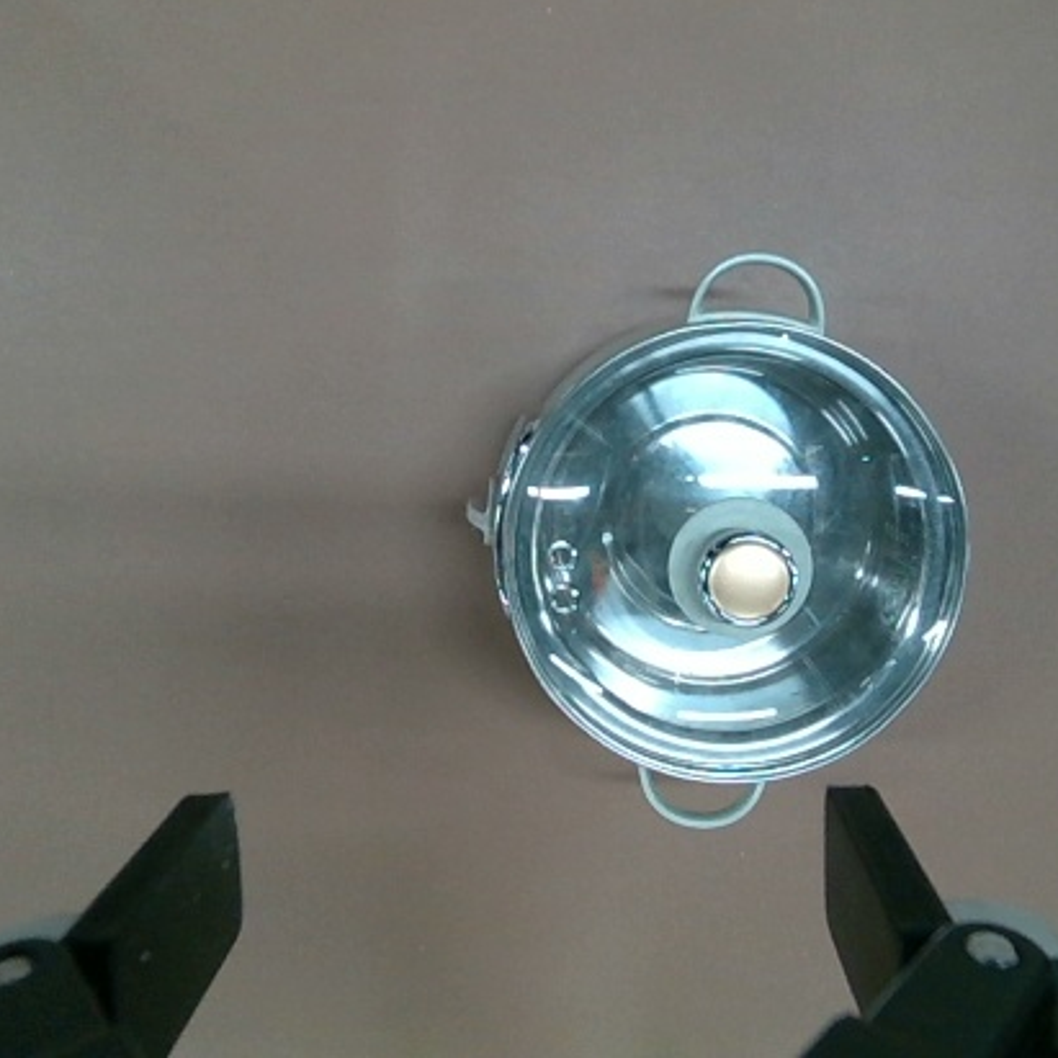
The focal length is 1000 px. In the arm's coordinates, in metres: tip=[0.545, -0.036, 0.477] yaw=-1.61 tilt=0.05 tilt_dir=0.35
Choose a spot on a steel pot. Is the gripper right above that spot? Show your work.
Steel pot: at (722, 523)
Going straight down, the gripper lands at: (587, 494)
Offset right in the image ≈ 0.067 m
Offset up in the image ≈ -0.001 m
Image right, in the arm's axes = (cos(yaw), sin(yaw)) = (cos(-1.61), sin(-1.61)) = (-0.039, -0.999)
Image up, in the arm's axes = (-sin(yaw), cos(yaw)) = (0.999, -0.039)
Move = offset right * image right + offset up * image up = 0.067 * (-0.039, -0.999) + (-0.001) * (0.999, -0.039) = (-0.004, -0.067) m
New position = tip + move = (0.545, -0.036) + (-0.004, -0.067) = (0.541, -0.103) m
Distance to move = sqrt((-0.004)^2 + (-0.067)^2) = 0.067 m
Lined up (within 0.02 m)? 0.067 >= 0.02, so no
